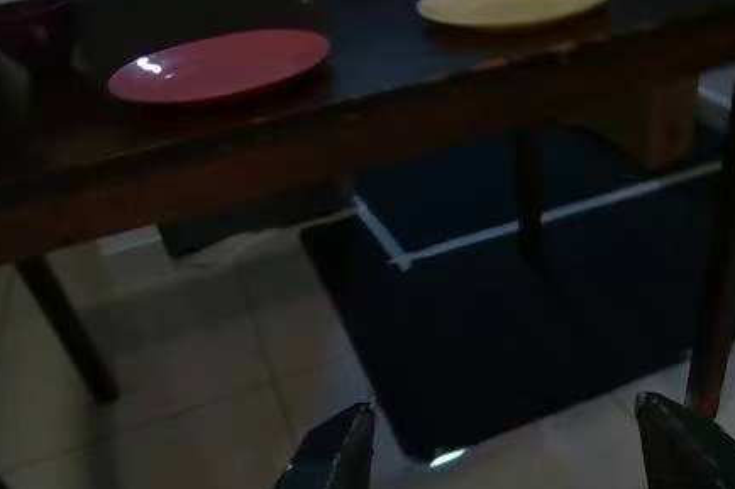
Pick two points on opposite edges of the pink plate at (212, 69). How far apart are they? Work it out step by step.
True size ≈ 20.9 cm
Opposite edges: (111, 91), (329, 45)
Size in the image = sqrt((329 - 111)^2 + (91 - 45)^2) = 223 px
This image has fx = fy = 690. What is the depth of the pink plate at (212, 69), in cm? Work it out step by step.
Depth = focal length * true size / size in the image = 690 * 20.9 / 223 = 64.7 cm
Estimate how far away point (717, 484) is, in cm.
8.2
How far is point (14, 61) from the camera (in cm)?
83.0
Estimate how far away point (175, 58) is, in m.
0.721
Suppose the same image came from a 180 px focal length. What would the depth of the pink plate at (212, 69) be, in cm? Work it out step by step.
Depth = focal length * true size / size in the image = 180 * 20.9 / 223 = 16.9 cm
